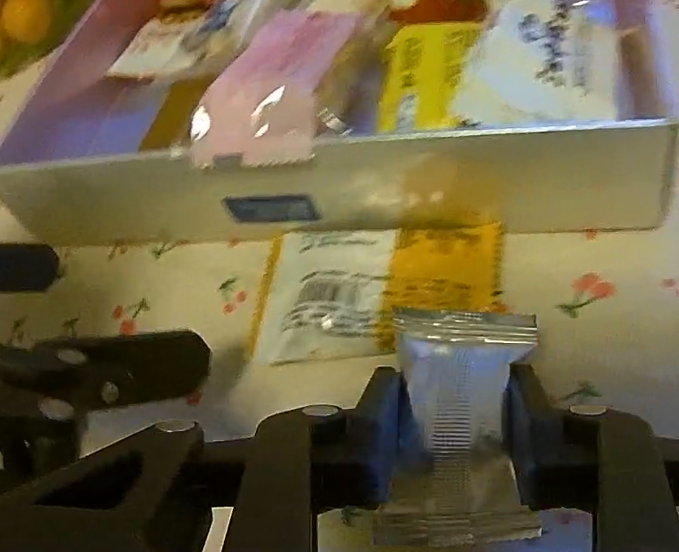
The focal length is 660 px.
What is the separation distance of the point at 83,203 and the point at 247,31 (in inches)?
3.94

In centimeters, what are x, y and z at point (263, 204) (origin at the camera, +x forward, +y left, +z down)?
(21.6, 2.5, -2.3)

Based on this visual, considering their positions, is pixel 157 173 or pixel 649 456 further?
pixel 157 173

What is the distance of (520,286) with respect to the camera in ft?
0.642

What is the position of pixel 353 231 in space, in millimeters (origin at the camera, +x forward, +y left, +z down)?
(216, -4, -14)

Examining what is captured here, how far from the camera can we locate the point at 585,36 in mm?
215

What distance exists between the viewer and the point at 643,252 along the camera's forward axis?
18.9 centimetres

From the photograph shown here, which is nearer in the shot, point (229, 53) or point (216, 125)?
point (216, 125)

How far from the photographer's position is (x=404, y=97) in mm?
225

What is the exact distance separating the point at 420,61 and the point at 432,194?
0.212 ft

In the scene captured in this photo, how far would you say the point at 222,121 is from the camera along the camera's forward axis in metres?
0.197

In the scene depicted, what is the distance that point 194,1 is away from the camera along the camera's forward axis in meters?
0.314

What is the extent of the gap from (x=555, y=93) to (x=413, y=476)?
13.7 cm

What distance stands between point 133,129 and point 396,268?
165 millimetres

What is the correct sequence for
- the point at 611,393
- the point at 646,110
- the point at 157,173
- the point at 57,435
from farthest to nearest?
the point at 157,173
the point at 646,110
the point at 611,393
the point at 57,435

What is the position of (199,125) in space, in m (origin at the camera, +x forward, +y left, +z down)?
(0.200, 0.045, -0.046)

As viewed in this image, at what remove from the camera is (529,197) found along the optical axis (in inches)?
7.50

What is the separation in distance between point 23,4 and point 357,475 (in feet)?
1.319

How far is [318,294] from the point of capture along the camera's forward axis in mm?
199

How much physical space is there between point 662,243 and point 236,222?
14.2 cm

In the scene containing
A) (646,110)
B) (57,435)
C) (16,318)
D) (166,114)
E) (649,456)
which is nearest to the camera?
(649,456)

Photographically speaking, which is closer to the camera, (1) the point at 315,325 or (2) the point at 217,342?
(1) the point at 315,325

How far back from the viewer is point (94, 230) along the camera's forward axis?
25.4cm
